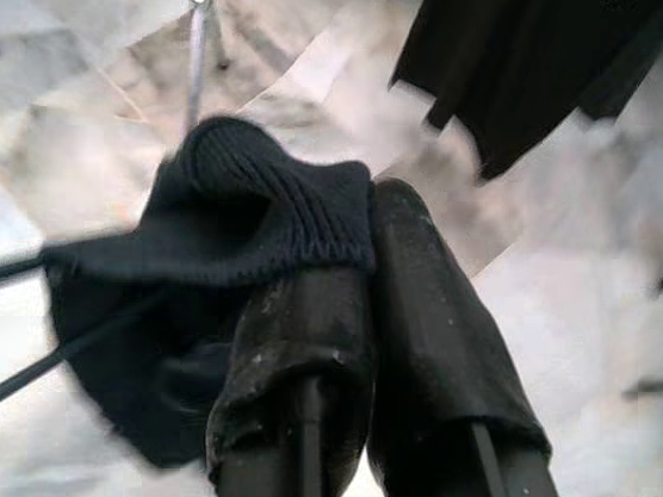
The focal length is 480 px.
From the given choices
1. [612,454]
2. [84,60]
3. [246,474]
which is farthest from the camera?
[84,60]

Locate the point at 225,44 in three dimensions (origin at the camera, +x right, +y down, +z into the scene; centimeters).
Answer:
(-26.3, -50.9, 121.1)

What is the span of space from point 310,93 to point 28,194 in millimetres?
652

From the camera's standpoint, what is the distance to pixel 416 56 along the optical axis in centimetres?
100.5

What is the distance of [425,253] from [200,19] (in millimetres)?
873

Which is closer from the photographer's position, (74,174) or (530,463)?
(530,463)

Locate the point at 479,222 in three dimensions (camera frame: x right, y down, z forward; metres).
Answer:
(0.337, -0.059, 1.098)

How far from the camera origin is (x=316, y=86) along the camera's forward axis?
1201 mm

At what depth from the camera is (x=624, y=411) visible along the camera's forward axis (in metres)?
0.940

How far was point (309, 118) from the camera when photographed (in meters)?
1.144

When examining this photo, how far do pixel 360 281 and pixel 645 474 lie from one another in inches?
43.02

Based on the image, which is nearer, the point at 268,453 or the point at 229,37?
the point at 268,453

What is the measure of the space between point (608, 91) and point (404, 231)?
78.4cm

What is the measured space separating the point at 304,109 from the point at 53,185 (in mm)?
565

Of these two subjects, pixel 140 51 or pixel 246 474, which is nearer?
pixel 246 474

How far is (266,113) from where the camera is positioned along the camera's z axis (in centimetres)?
112.7

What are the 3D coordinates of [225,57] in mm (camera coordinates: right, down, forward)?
(-257, -464, 1179)

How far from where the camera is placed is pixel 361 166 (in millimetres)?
90

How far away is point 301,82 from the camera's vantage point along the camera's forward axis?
3.924 ft

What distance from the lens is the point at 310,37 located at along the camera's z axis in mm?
1280

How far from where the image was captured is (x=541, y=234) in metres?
1.117

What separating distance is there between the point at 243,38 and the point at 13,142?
1.915 feet

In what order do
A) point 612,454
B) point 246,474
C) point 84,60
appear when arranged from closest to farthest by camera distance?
point 246,474
point 612,454
point 84,60
